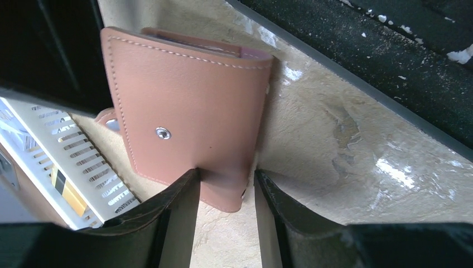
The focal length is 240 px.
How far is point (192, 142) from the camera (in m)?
0.13
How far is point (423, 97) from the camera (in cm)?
10.2
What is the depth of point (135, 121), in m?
0.13
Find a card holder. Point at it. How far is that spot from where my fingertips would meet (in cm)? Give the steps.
Where the fingertips would meet: pixel (227, 175), depth ~ 14.8 cm
Card holder: pixel (188, 82), depth ~ 10.9 cm
Ahead = object depth - fingertip depth = 10.9 - 14.8 = -3.9 cm
Right of the fingertips ~ -1.6 cm
Down from the fingertips ~ -4.9 cm
Distance = sqrt(ahead**2 + right**2 + down**2) = sqrt((-3.9)**2 + (-1.6)**2 + (-4.9)**2) = 6.5 cm
